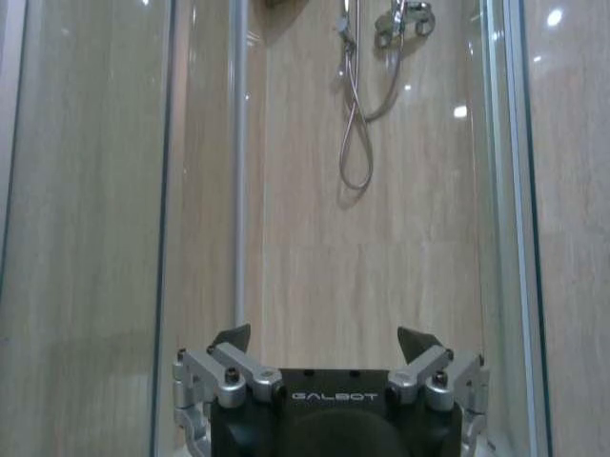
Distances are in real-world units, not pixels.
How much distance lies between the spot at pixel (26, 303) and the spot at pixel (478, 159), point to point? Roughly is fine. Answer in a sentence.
A straight line from the spot at pixel (26, 303) to the spot at pixel (478, 159) would be 120 centimetres long.

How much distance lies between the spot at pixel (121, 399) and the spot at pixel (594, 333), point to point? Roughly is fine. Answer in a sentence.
A straight line from the spot at pixel (121, 399) to the spot at pixel (594, 333) would be 123 centimetres long.

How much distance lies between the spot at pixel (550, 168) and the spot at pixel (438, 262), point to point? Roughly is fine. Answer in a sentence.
A straight line from the spot at pixel (550, 168) to the spot at pixel (438, 262) would be 39 centimetres long.

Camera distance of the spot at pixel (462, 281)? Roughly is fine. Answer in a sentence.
Looking through the camera, the spot at pixel (462, 281) is about 101 centimetres away.

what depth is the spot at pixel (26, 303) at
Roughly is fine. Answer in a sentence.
The estimated depth of the spot at pixel (26, 303) from the camera is 55 centimetres.

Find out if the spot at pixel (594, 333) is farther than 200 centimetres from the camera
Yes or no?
No.

